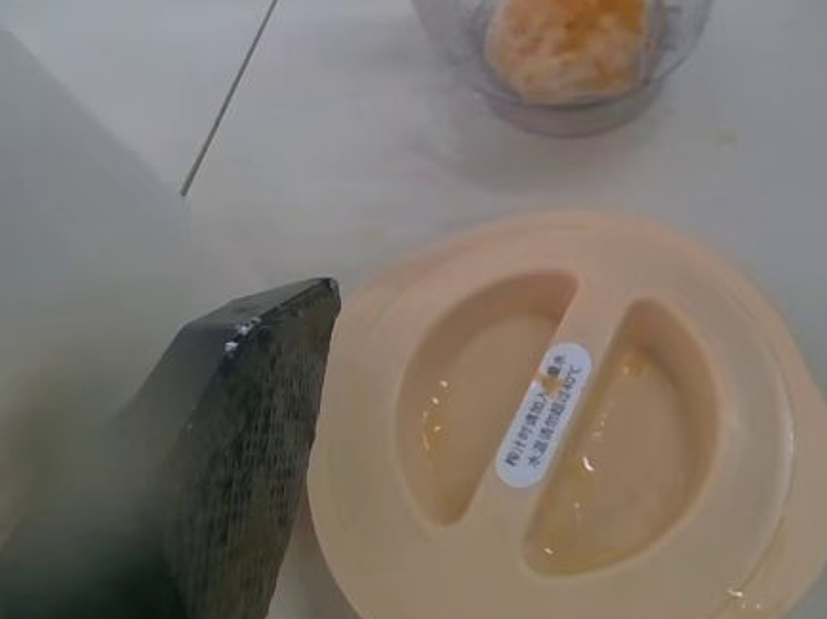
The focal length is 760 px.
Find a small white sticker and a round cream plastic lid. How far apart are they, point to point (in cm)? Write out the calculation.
Small white sticker: at (551, 402), depth: about 17.8 cm
Round cream plastic lid: at (576, 479), depth: about 17.9 cm
Gap across the image: about 1.9 cm
Depth gap = 17.9 - 17.8 = 0.1 cm
Total distance = sqrt(gap across the image^2 + depth gap^2) = sqrt(1.9^2 + 0.1^2) = 1.9 cm
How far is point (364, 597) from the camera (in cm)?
16.4
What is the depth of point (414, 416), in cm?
18.9
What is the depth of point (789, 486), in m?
0.166
